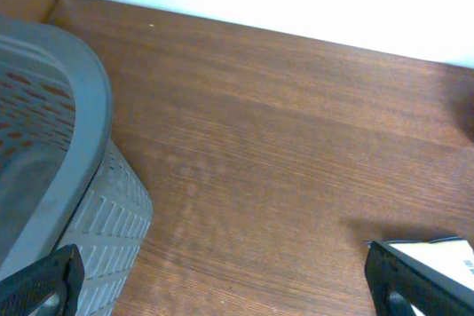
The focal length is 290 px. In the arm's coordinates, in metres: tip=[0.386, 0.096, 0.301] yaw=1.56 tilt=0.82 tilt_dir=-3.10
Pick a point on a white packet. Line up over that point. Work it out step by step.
White packet: pixel (449, 264)
Where the gripper would land: (238, 265)
Error right in the image ≈ 0.261 m
Error up in the image ≈ 0.002 m
Image right, in the arm's axes = (cos(yaw), sin(yaw)) = (cos(1.56), sin(1.56)) = (0.011, 1.000)
Image up, in the arm's axes = (-sin(yaw), cos(yaw)) = (-1.000, 0.011)
Move = error right × image right + error up × image up = 0.261 × (0.011, 1.000) + 0.002 × (-1.000, 0.011) = (0.001, 0.261) m
Target = tip + move = (0.386, 0.096) + (0.001, 0.261) = (0.387, 0.357) m
Length of the move = √(0.001² + 0.261²) = 0.261 m
Lined up before the move (within 0.02 m)? 0.261 ≥ 0.02, so no
